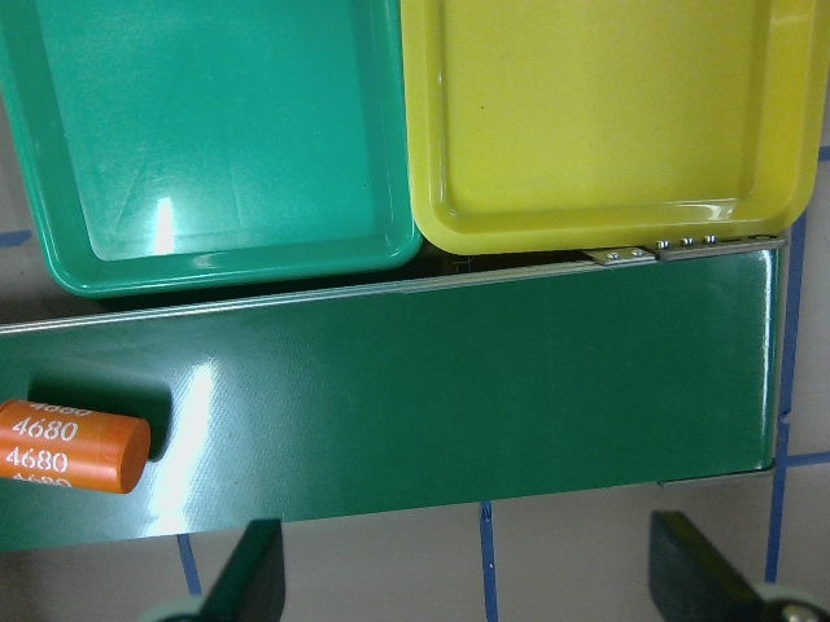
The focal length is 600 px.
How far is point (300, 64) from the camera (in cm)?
38.8
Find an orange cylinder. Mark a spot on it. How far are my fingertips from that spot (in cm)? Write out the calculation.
Where the fingertips would meet: at (462, 528), depth ≈ 16.0 cm
Orange cylinder: at (59, 446), depth ≈ 35.1 cm
Ahead = object depth - fingertip depth = 35.1 - 16.0 = 19.1 cm
Right of the fingertips ≈ -22.1 cm
Down from the fingertips ≈ 2.1 cm
Total distance = √(ahead² + right² + down²) = √(19.1² + (-22.1)² + 2.1²) = 29.3 cm
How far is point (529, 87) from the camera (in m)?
0.396
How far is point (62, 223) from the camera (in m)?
0.400
